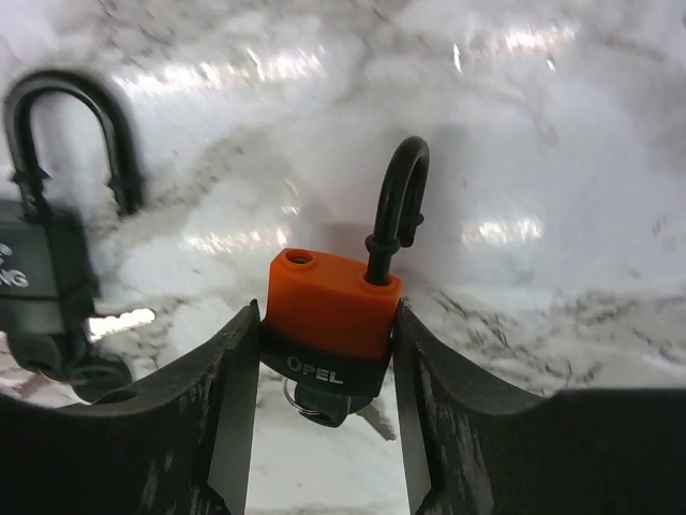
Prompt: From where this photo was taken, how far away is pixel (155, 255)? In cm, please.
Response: It's 18 centimeters away.

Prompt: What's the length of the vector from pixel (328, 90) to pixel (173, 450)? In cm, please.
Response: About 11 centimeters.

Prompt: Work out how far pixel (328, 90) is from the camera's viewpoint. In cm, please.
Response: 14 centimeters or so.

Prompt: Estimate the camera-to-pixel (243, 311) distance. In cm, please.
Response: 14 centimeters or so.

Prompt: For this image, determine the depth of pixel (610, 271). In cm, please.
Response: Estimated at 15 centimeters.

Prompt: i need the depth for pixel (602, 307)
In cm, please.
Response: 16 centimeters or so.

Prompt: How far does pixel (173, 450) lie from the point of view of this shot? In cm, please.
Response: Pixel (173, 450) sits about 7 centimeters away.

